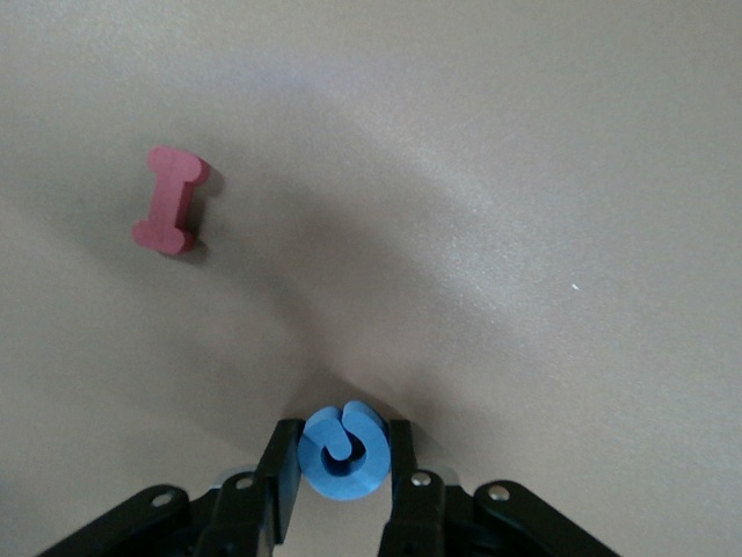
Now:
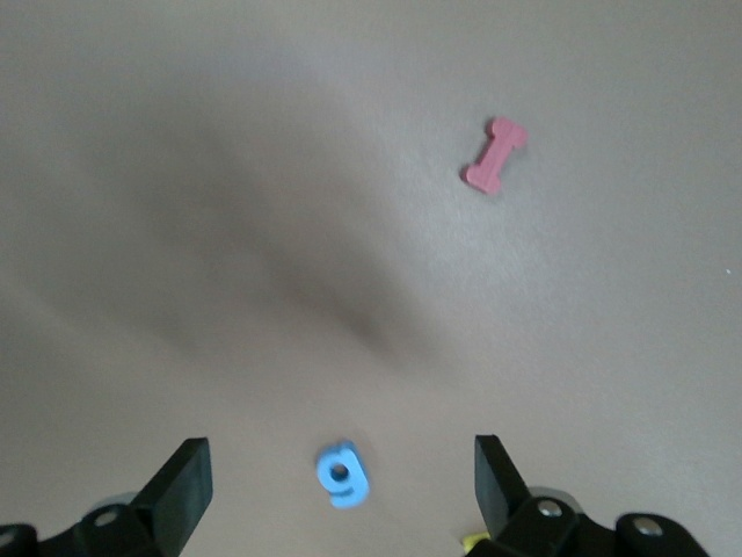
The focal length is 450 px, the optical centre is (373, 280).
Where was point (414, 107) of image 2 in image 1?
[42, 156]
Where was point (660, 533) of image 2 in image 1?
on the gripper
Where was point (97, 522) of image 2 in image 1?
on the gripper
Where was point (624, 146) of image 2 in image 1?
[364, 146]
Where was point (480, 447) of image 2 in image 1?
on the gripper
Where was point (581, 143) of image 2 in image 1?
[298, 154]
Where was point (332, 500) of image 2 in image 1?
out of view
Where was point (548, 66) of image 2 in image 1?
[217, 58]
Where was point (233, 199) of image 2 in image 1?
out of view
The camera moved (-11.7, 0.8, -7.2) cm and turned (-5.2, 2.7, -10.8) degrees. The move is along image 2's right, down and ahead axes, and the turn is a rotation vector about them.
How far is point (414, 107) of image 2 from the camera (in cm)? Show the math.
Same point in image 1: (42, 156)
Lens distortion: small
Without the rotation = (42, 156) rotated by (5.2, -2.7, 10.8) degrees = (31, 38)
Disparity in x = 31 - 414 = -383 px
Pixels from centre = 31 - 373 = -342 px
Depth = (focal length · move right - pixels from centre · move ahead) / disparity = (450 · (-11.7) - (-342) · (-7.2)) / (-383) = (-5265 - 2462.4) / (-383) = -7727.4 / (-383) = 20.2 cm
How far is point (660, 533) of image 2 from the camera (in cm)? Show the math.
Same point in image 1: it moves with the camera, so can't triangulate
Depth ≈ 9.2 cm
